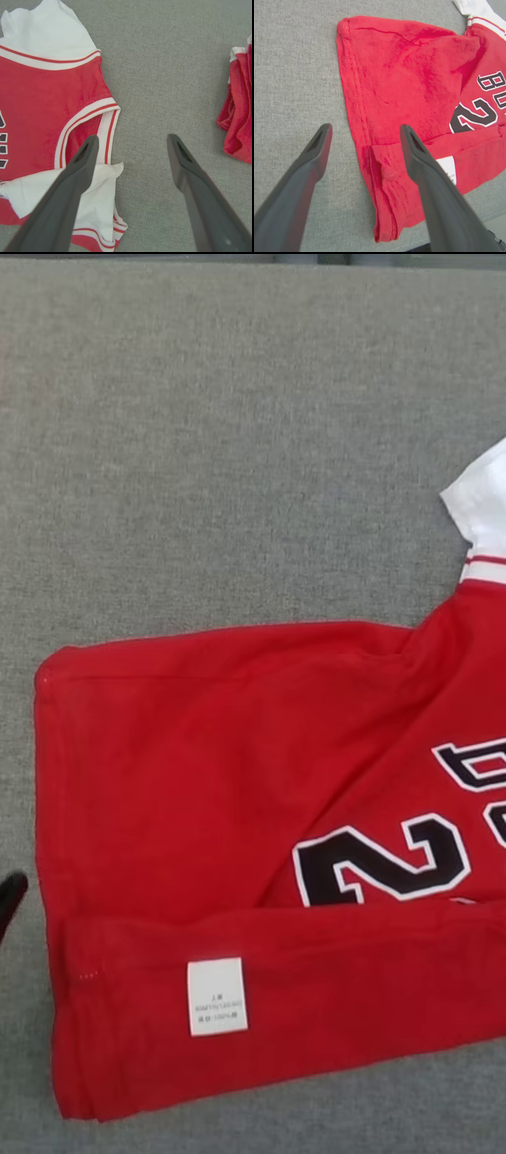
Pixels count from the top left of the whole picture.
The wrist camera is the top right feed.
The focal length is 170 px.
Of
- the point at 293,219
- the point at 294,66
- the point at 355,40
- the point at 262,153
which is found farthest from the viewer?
the point at 355,40

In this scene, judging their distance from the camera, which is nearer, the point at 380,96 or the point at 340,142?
the point at 340,142

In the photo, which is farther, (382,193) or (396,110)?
(396,110)

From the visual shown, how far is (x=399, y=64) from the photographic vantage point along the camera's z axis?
0.20 m

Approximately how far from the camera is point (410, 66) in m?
0.20

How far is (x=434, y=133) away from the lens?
200mm

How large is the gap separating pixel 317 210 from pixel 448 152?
5.75 inches

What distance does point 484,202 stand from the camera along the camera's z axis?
0.803 feet

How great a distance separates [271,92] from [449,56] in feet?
0.67

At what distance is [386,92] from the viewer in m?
0.18

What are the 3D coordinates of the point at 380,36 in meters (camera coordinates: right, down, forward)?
(0.001, -0.098, 0.184)

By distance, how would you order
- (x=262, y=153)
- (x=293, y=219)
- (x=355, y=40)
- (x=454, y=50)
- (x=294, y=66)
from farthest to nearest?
(x=454, y=50), (x=355, y=40), (x=294, y=66), (x=262, y=153), (x=293, y=219)

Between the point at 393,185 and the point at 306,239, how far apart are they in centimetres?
8.8

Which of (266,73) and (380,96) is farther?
(380,96)

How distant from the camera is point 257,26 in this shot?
5.47 inches

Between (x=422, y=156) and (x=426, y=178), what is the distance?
0.01 metres

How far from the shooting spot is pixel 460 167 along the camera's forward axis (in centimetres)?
20.7

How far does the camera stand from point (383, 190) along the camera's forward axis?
155 mm

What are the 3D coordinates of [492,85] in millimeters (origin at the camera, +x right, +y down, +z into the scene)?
(171, -62, 272)

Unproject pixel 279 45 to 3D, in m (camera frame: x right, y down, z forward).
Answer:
(-0.093, -0.075, 0.144)

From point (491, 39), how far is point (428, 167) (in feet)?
0.95

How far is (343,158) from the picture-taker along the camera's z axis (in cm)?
15.8
